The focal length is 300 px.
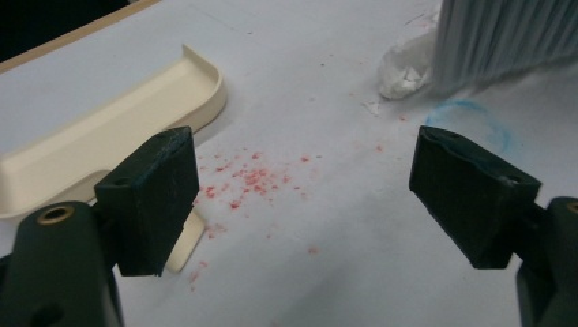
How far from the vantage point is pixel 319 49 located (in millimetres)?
254

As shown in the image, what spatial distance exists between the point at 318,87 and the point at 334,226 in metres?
0.114

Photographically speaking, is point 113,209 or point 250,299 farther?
point 250,299

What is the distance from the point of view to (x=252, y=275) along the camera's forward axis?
0.146m

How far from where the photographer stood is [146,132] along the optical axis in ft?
0.730

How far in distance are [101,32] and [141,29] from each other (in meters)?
0.057

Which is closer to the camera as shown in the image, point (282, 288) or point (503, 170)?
point (503, 170)

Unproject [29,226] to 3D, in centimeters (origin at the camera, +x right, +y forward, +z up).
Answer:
(-5.6, 6.4, -1.4)

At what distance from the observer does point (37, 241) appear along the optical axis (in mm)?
59

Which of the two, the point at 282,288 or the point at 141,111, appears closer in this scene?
the point at 282,288

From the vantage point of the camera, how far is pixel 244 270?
148mm

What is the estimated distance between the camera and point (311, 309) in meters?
0.132

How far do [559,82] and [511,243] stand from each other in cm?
18.2

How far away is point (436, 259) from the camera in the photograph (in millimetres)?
136

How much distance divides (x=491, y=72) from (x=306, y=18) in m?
0.173

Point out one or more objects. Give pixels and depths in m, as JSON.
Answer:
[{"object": "bristles", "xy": [505, 37], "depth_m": 0.176}]

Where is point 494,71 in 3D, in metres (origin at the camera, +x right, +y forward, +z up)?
(0.135, 0.194, 0.061)

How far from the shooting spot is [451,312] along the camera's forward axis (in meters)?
0.123
